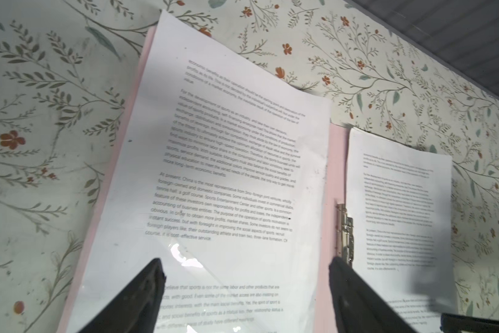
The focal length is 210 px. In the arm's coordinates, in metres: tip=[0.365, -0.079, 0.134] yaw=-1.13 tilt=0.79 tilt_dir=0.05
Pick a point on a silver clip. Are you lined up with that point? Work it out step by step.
Silver clip: at (344, 247)
Where the gripper would land, going straight down: (199, 238)
Gap right in the picture ≈ 0.182 m
Gap up in the picture ≈ -0.020 m
Picture right, in the arm's axes = (cos(yaw), sin(yaw)) = (cos(-1.13), sin(-1.13)) = (0.427, -0.904)
Picture up, in the arm's axes = (-sin(yaw), cos(yaw)) = (0.904, 0.427)
Move = gap right × picture right + gap up × picture up = 0.182 × (0.427, -0.904) + (-0.020) × (0.904, 0.427) = (0.060, -0.173) m
Target = tip + move = (0.365, -0.079) + (0.060, -0.173) = (0.425, -0.252) m
Distance to move = √(0.060² + (-0.173)²) = 0.183 m
Lined up (within 0.02 m)? 0.183 ≥ 0.02, so no
